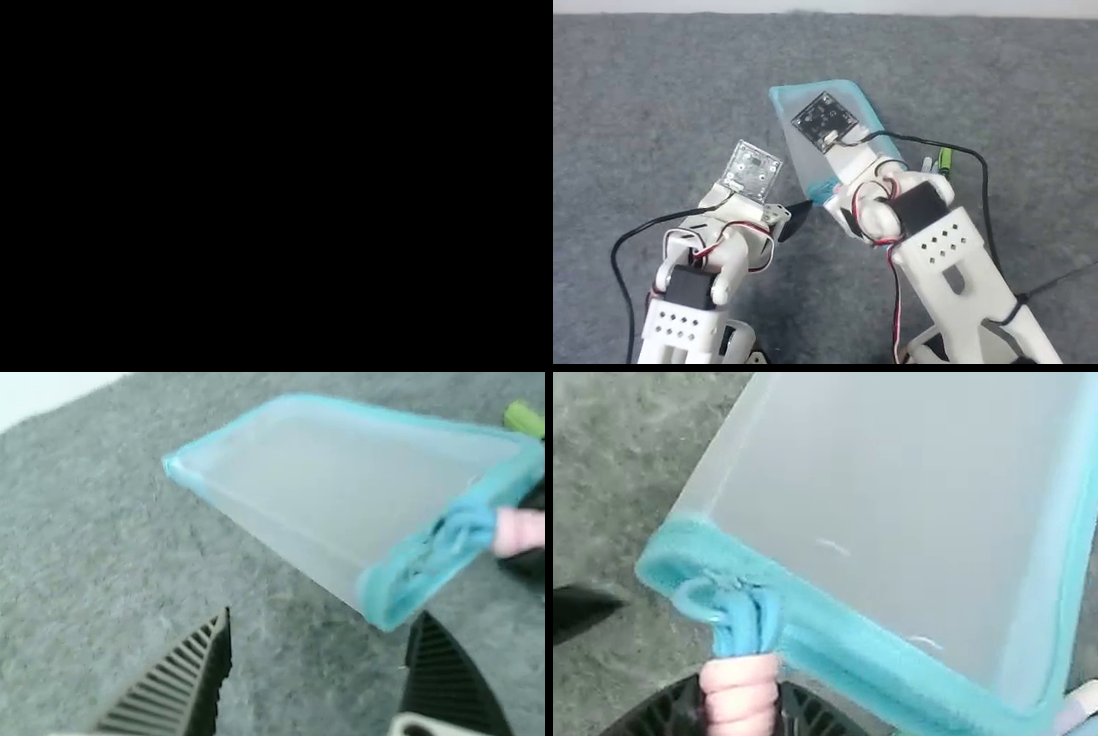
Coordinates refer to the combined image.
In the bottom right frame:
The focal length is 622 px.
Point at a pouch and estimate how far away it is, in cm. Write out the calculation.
Position in the image: (919, 477)
Edge pixels: (708, 447), (1094, 525)
Span in the image = sqrt((1094 - 708)**2 + (525 - 447)**2) = 394 px
True span ~ 16.9 cm
Depth = focal length * true span / span in the image = 622 * 16.9 / 394 = 26.7 cm
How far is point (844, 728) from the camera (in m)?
0.116
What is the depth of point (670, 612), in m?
0.250
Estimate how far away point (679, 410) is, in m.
0.260
